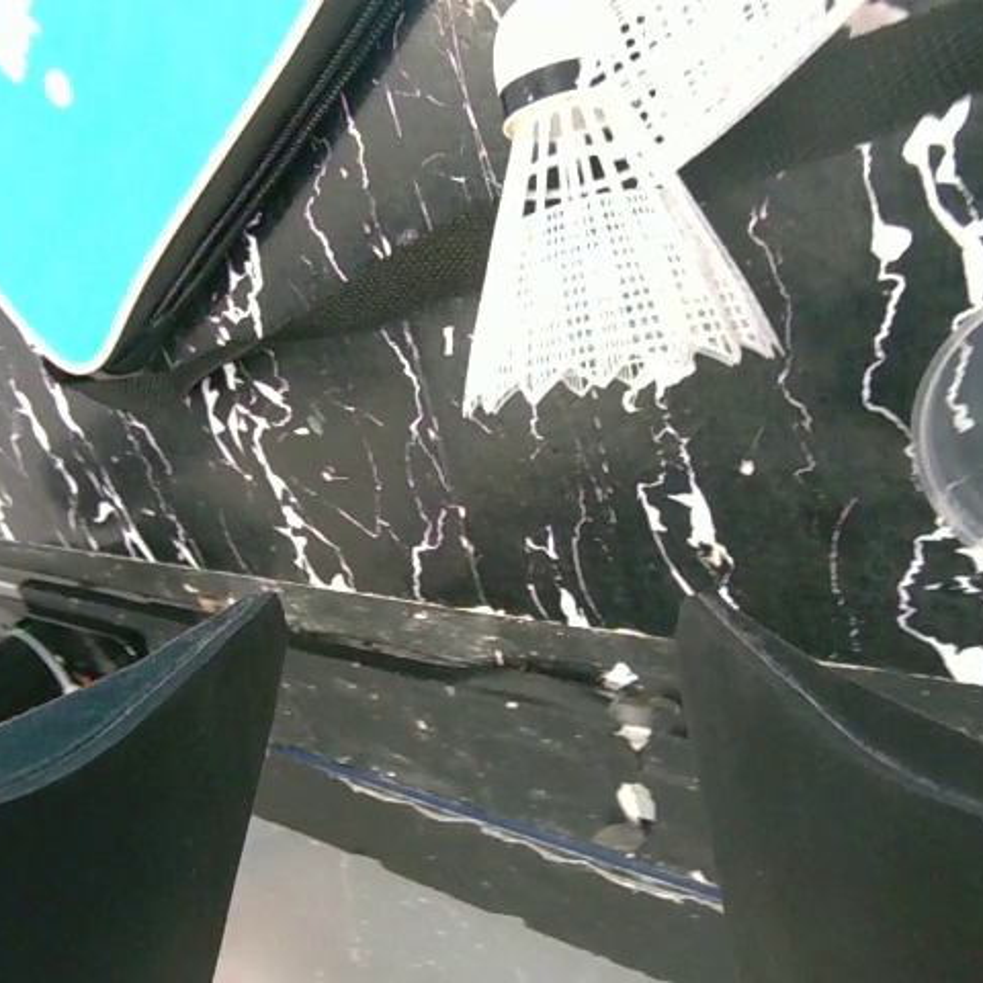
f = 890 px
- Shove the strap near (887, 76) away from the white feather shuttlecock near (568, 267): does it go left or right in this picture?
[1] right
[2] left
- [1]
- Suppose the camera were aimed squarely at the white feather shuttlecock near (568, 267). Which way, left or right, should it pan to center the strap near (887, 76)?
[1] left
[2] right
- [2]
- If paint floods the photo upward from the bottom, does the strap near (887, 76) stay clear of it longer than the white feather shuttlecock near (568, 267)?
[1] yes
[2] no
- [1]
